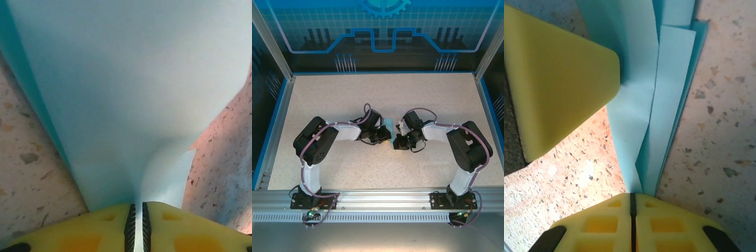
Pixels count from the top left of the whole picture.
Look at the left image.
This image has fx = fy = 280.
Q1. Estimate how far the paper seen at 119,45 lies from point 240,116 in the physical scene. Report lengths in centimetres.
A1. 8.3 cm.

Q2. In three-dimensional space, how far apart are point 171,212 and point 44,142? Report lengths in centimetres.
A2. 4.0 cm.

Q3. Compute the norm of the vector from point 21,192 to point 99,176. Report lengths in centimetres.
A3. 2.1 cm.

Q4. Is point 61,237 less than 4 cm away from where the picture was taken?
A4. No.

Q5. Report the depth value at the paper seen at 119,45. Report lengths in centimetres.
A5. 6.9 cm.

